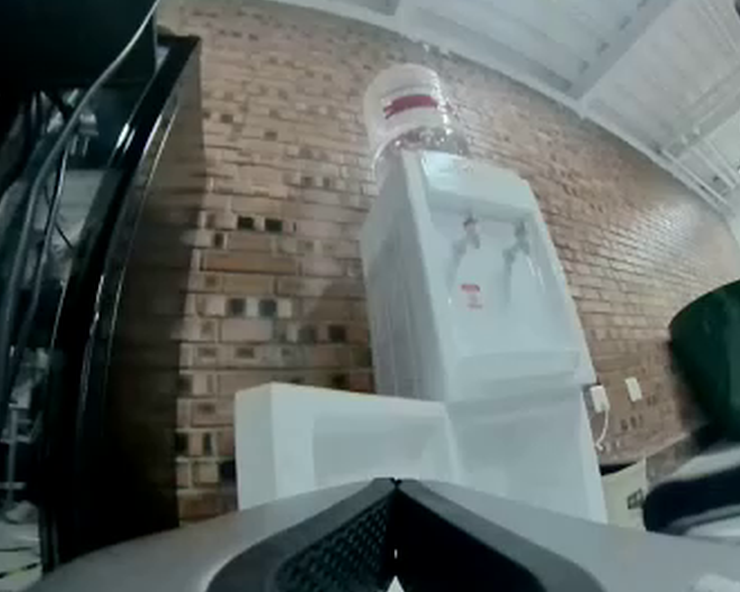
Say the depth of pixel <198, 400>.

24.8 inches

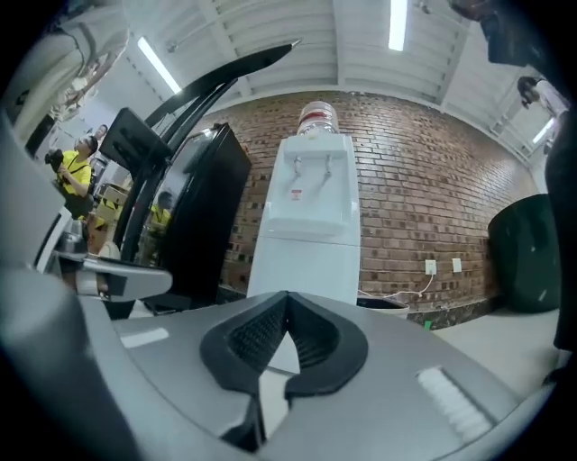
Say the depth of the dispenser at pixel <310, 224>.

14.1 inches

